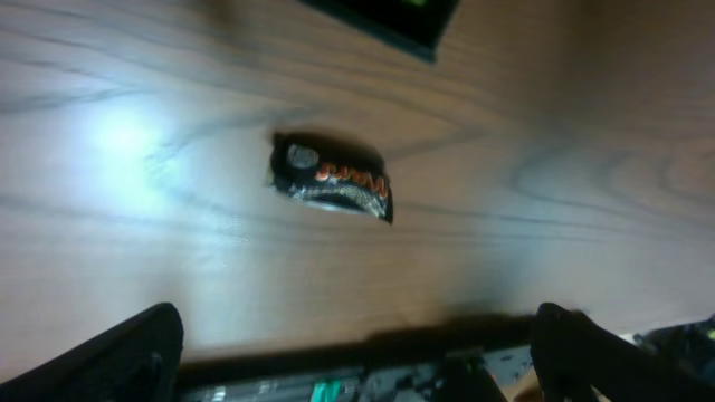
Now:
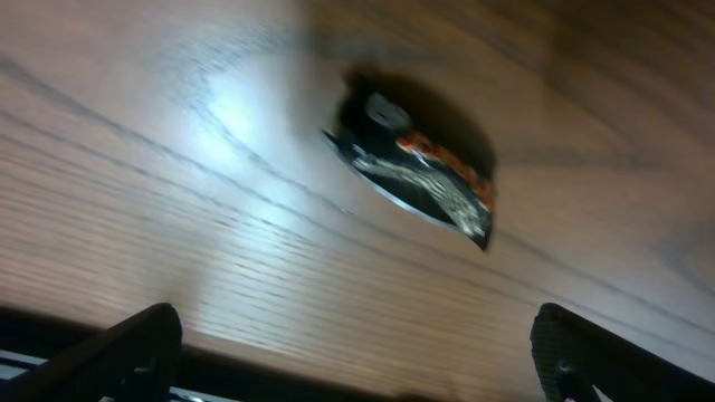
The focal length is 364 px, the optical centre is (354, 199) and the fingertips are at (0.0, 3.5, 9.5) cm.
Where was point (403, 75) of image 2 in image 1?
[306, 125]
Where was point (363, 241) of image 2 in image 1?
[310, 239]
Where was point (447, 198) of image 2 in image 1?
[359, 196]
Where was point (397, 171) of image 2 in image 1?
[322, 193]
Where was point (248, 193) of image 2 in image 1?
[218, 234]
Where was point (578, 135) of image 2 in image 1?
[429, 130]
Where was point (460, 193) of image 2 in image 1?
[366, 193]
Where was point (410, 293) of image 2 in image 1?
[353, 263]
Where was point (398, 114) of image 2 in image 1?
[311, 156]
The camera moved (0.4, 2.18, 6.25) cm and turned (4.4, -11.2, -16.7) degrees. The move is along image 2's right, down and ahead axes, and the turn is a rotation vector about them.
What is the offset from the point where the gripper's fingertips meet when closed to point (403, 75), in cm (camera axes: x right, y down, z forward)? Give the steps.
In image 1: (306, 125)
Lens distortion: small
With the camera's turn undone = (306, 125) rotated by (-4.4, 11.2, 16.7) degrees = (396, 153)
Shift in y = 153 − 75 = 78 px
Pixels from centre = 153 − 199 = -46 px
Depth = (focal length × move down − pixels from centre × move ahead) ÷ shift = (364 × 2.18 − (-46) × 6.25) ÷ 78 = (793.52 − (-287.5)) ÷ 78 = 1081.02 ÷ 78 = 13.9 cm
Right of the camera = (x − centre x) × depth ÷ focal length = (403 − 354) × 13.9 ÷ 364 = 1.9 cm
Down from the camera = (y − centre y) × depth ÷ focal length = (75 − 199) × 13.9 ÷ 364 = -4.7 cm
Offset = (right, down, depth) − fingertips = (1.9, -4.7, 13.9) − (0.0, 3.5, 9.5) = (1.9, -8.2, 4.4) cm
Is that point where the fingertips would close? no
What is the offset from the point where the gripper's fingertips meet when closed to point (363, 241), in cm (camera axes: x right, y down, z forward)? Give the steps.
In image 1: (310, 239)
Lens distortion: small
With the camera's turn undone = (310, 239) rotated by (-4.4, 11.2, 16.7) degrees = (367, 263)
Shift in y = 263 − 241 = 22 px
Pixels from centre = 263 − 199 = 64 px
Depth = (focal length × move down − pixels from centre × move ahead) ÷ shift = (364 × 2.18 − 64 × 6.25) ÷ 22 = (793.52 − 400) ÷ 22 = 393.52 ÷ 22 = 17.9 cm
Right of the camera = (x − centre x) × depth ÷ focal length = (363 − 354) × 17.9 ÷ 364 = 0.4 cm
Down from the camera = (y − centre y) × depth ÷ focal length = (241 − 199) × 17.9 ÷ 364 = 2.1 cm
Offset = (right, down, depth) − fingertips = (0.4, 2.1, 17.9) − (0.0, 3.5, 9.5) = (0.4, -1.4, 8.4) cm
Is that point where the fingertips would close? no
